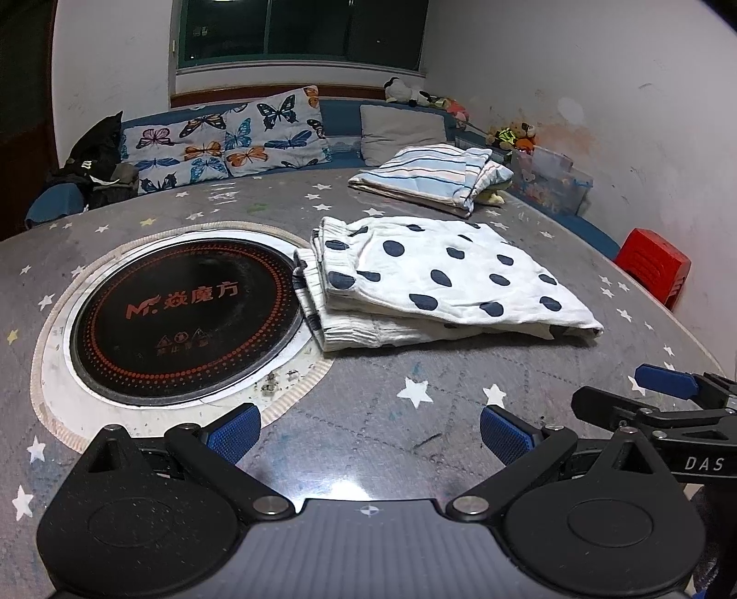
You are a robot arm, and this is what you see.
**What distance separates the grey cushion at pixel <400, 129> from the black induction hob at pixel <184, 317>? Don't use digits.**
Two thousand forty-four millimetres.

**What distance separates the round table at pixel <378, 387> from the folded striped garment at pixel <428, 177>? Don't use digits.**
Three hundred eighty-eight millimetres.

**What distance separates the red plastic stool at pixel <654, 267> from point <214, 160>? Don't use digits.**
Two thousand eighty-four millimetres.

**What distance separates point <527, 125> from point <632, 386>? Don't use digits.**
Two thousand forty-one millimetres.

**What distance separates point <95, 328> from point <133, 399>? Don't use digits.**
One hundred six millimetres.

